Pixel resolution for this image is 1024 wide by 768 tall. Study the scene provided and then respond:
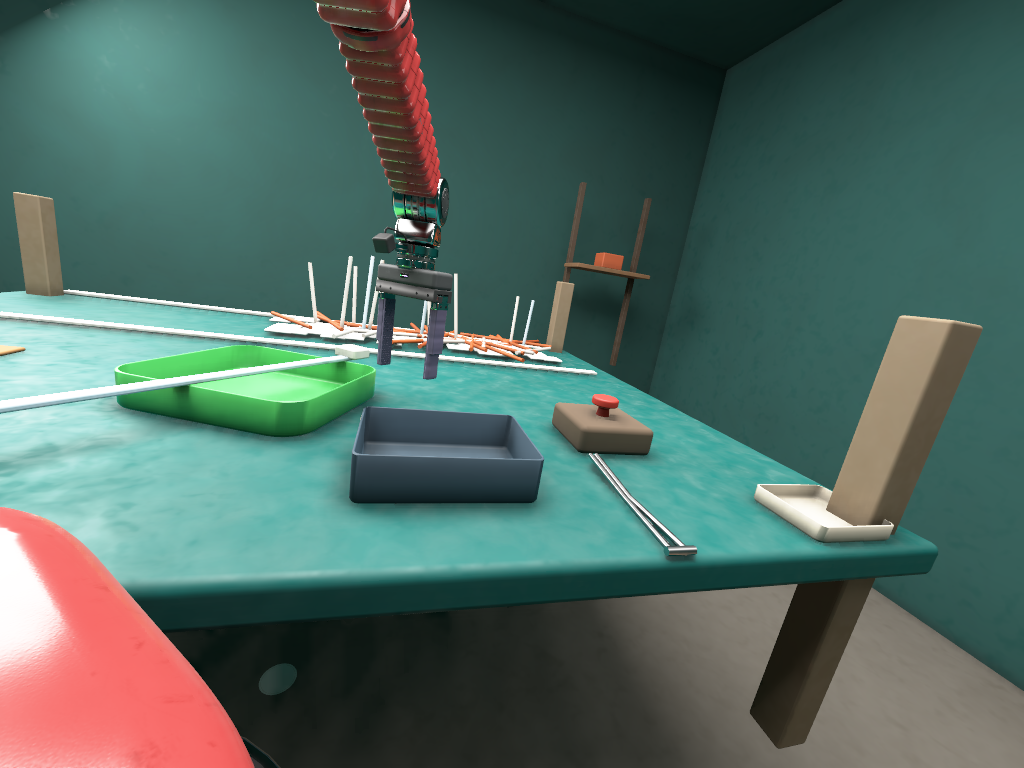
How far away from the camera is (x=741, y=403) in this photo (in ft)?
7.912

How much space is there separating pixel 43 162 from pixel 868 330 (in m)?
4.006

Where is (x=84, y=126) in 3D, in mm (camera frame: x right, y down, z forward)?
(-2127, -1281, 2018)

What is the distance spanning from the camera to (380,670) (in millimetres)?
1034

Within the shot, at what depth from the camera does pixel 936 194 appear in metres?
1.602

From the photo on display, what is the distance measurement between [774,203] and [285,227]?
9.207ft

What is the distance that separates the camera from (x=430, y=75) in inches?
91.56

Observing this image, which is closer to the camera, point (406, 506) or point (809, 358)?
point (406, 506)

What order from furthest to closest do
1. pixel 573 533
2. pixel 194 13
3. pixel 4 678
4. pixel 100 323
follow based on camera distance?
pixel 194 13 → pixel 100 323 → pixel 573 533 → pixel 4 678

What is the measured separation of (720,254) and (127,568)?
305.0 centimetres

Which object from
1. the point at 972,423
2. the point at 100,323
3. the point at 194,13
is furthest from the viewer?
the point at 194,13

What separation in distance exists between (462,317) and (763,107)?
7.301ft

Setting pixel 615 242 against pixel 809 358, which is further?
pixel 615 242

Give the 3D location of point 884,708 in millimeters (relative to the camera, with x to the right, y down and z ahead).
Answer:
(1056, 920, 1150)

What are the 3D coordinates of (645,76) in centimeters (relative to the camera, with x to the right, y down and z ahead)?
(86.3, -198.8, 262.2)

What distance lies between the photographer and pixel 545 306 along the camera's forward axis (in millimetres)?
2871

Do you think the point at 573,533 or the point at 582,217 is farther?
the point at 582,217

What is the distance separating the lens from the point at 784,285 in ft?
7.230

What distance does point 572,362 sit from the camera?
1.563m

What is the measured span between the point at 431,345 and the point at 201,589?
431 mm

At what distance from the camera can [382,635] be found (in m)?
1.132

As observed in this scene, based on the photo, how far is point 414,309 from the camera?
8.701ft

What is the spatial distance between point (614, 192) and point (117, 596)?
10.086 feet
